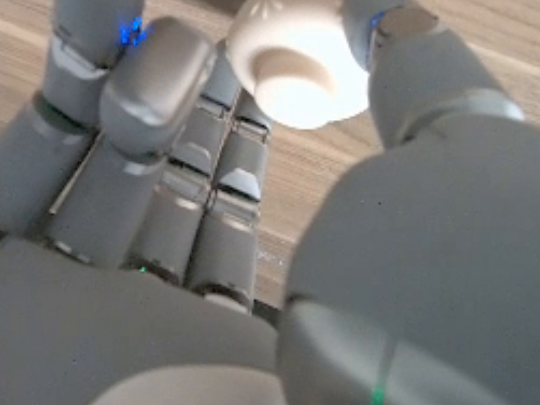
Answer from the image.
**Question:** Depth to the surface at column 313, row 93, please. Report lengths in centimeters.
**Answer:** 14 centimeters

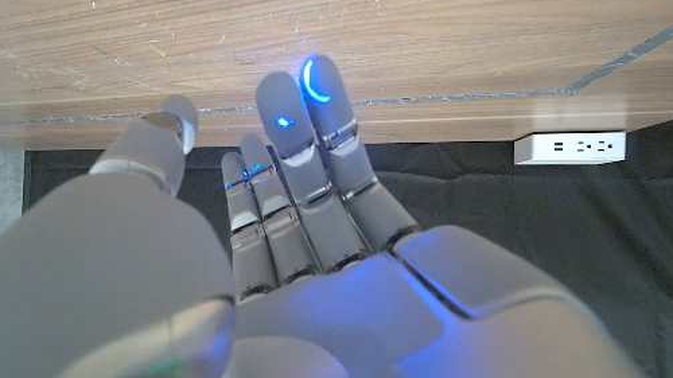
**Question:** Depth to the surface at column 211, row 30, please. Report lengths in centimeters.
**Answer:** 25 centimeters

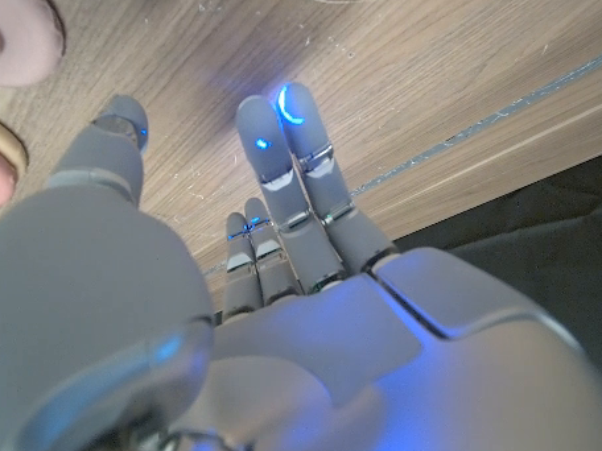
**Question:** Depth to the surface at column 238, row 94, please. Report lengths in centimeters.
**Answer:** 23 centimeters

